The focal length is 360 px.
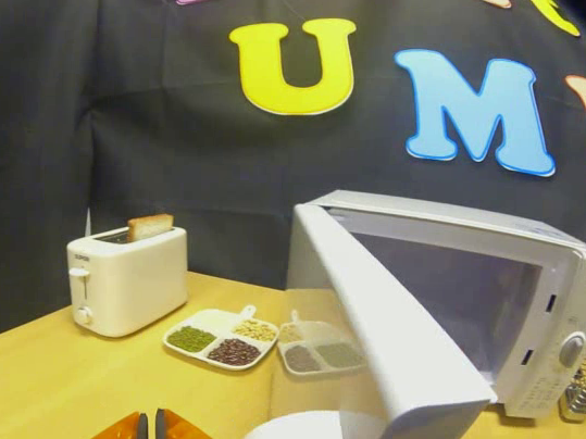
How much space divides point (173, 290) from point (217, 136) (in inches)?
18.11

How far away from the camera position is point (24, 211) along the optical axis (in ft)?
2.308

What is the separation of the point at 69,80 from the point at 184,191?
505mm

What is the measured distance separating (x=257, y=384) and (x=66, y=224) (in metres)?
0.764

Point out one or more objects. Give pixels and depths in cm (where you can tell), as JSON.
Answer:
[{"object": "white plate", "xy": [271, 359]}, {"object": "toaster", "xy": [127, 280], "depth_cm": 46.6}, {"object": "microwave", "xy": [524, 304]}]

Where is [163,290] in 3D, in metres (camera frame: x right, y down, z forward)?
(-0.217, 0.138, 0.563)

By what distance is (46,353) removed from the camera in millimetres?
386

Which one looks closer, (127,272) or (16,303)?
(127,272)

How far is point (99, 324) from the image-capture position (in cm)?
44.5

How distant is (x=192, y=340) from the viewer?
47.9 centimetres

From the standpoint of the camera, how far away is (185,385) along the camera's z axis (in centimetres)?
37.3

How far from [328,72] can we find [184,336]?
713mm

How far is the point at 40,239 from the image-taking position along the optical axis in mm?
753

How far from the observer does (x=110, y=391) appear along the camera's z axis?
1.087ft

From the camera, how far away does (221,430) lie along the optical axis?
0.298 meters

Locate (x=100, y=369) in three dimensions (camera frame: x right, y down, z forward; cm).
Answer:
(-24.2, 22.7, 37.5)

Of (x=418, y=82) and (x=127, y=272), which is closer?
(x=127, y=272)
